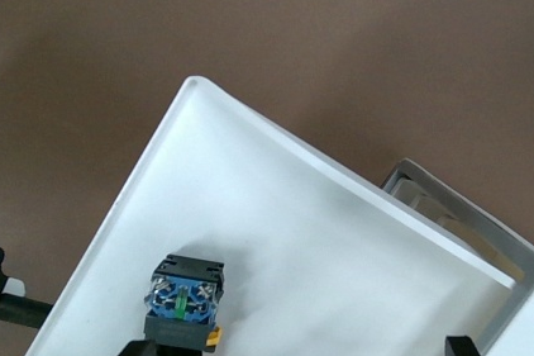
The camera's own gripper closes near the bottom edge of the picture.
[request] How distant is the button seen at [185, 318] from the gripper fingertips?
[reply] The gap from the gripper tips to the button seen at [185, 318] is around 0.110m.
